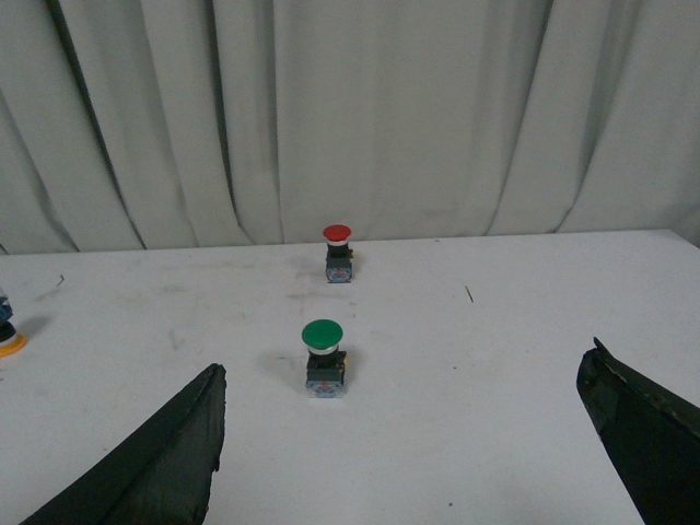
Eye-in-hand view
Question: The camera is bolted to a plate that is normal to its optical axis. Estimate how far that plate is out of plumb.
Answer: 30 deg

